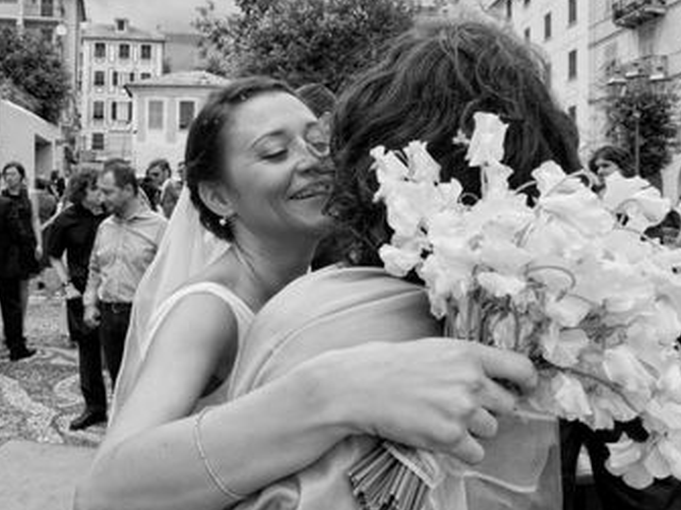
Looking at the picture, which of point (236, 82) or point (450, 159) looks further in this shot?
point (236, 82)

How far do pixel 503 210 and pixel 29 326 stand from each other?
9447 millimetres

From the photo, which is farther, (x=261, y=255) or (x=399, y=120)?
(x=261, y=255)

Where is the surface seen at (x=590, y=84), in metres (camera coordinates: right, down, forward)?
(12.56, -8.78, 38.40)

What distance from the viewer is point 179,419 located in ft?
3.62

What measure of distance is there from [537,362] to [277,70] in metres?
20.6

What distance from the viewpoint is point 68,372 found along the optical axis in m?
7.12

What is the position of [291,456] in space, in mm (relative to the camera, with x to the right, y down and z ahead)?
(-62, 242, 906)

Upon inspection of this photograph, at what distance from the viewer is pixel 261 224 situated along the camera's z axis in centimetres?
174

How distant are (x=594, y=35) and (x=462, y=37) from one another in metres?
40.1

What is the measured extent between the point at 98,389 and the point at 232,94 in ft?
14.5

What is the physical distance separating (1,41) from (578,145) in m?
34.2

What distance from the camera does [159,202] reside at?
9.76 meters

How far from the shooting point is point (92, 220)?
671cm

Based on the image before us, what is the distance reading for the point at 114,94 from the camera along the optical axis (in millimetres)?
76056

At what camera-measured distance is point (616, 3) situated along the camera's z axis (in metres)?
34.7

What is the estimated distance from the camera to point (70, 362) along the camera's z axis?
24.7 ft

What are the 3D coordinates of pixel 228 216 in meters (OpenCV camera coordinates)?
(-0.29, -0.10, 1.83)

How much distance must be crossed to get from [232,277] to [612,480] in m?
0.83

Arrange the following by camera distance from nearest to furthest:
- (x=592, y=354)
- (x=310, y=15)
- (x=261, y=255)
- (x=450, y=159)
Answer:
(x=592, y=354)
(x=450, y=159)
(x=261, y=255)
(x=310, y=15)

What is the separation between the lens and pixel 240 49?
24098 millimetres

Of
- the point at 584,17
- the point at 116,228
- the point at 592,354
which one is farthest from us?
the point at 584,17

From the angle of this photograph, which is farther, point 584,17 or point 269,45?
point 584,17
